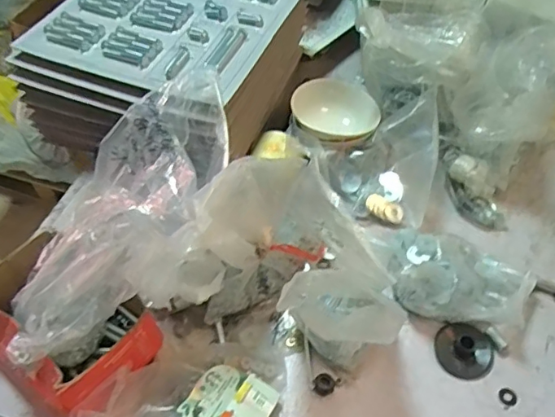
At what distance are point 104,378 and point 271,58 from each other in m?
0.575

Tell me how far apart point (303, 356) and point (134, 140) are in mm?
410

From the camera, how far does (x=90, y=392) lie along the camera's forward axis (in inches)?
24.44

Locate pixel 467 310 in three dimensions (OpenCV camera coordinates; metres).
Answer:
(0.260, 0.140, 0.721)

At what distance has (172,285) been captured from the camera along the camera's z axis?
61.8 cm

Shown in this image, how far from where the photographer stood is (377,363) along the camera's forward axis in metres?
0.702

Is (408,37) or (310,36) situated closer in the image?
(408,37)

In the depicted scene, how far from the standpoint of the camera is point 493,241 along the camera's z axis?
0.830 m

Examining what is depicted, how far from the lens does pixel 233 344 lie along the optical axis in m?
0.718

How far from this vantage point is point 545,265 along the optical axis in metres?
0.788

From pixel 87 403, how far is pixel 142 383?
0.069 m

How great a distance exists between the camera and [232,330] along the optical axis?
2.428 feet

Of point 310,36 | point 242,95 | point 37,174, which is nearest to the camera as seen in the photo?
point 242,95

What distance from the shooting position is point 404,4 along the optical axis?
957mm

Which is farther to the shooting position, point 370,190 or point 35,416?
point 370,190

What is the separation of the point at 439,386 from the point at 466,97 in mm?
469

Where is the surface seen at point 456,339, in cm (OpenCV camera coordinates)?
(24.3, 17.7, 71.3)

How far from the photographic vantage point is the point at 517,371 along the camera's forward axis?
687 mm

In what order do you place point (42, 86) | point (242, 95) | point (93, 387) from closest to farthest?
1. point (93, 387)
2. point (242, 95)
3. point (42, 86)

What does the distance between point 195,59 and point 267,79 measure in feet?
0.422

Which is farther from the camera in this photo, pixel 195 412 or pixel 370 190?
pixel 370 190

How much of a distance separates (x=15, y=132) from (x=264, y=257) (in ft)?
4.649

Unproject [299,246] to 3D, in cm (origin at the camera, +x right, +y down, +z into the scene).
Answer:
(3.4, 5.8, 81.0)
